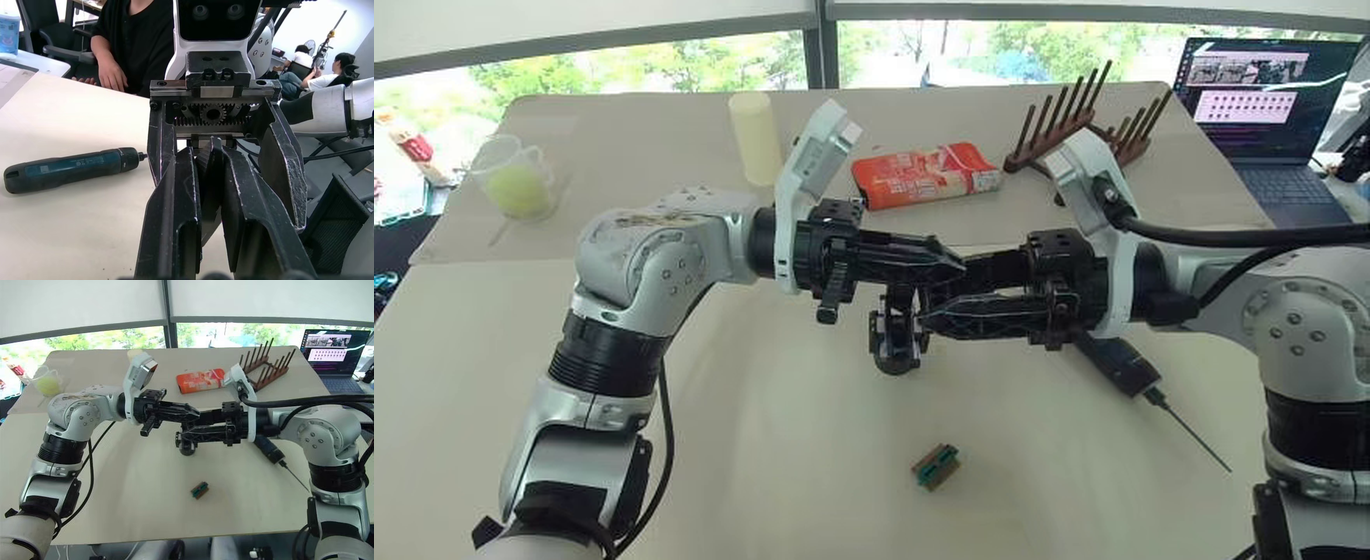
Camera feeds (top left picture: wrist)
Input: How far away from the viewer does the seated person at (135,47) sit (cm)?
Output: 88 cm
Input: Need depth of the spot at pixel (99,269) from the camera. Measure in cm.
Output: 23 cm
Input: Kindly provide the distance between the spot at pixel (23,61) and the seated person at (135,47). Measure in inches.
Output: 18 in
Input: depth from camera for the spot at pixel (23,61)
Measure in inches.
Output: 36 in
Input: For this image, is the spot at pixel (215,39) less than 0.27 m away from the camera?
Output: yes
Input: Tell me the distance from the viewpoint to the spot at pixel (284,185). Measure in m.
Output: 0.09 m
